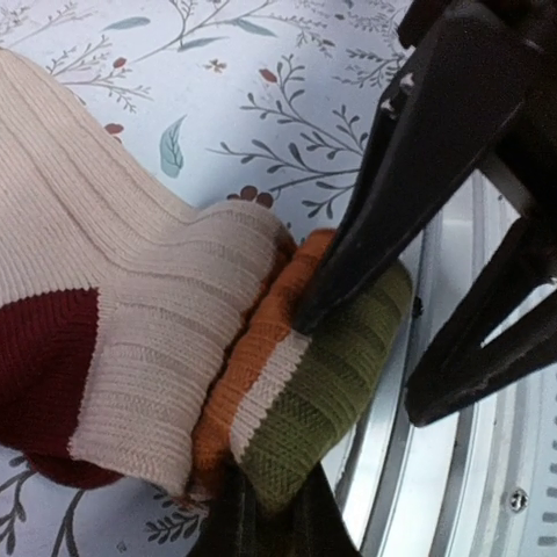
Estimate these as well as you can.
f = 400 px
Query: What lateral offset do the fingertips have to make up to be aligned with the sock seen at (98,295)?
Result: Best guess: 5 cm to the left.
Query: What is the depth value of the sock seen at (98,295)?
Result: Maybe 10 cm.
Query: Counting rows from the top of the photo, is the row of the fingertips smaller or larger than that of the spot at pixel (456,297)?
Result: The row number is larger for the fingertips.
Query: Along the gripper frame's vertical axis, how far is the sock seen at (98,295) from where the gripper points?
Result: Go 4 cm up.
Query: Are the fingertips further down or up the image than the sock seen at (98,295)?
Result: The fingertips are further down in the image.
